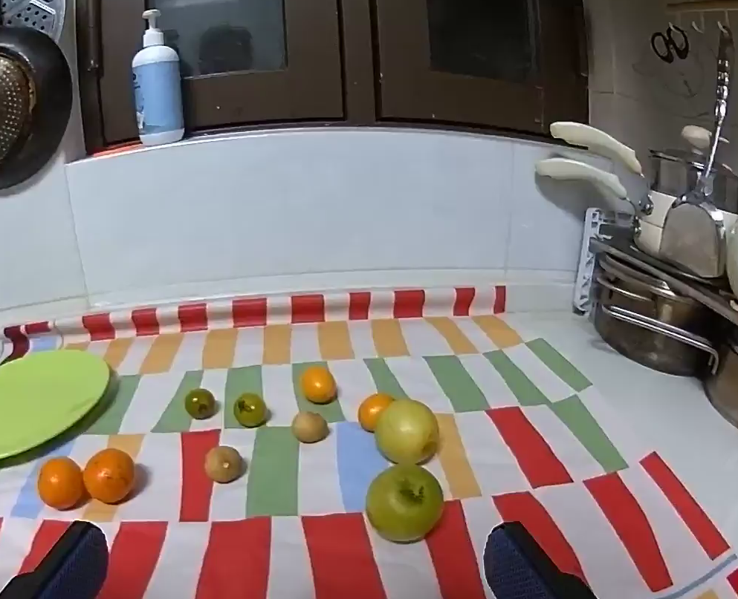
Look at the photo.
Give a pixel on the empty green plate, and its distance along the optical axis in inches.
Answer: <23, 406>, 15 in
